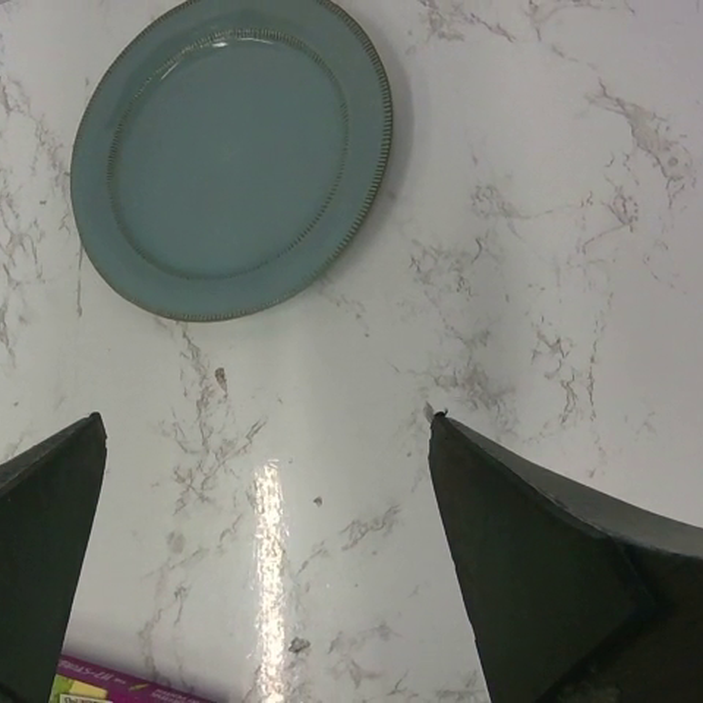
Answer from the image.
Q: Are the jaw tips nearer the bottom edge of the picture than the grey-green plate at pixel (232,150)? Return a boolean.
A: True
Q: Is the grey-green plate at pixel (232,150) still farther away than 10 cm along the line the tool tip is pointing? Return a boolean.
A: True
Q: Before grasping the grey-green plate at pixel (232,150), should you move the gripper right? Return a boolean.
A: False
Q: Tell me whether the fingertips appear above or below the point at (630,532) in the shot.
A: Above
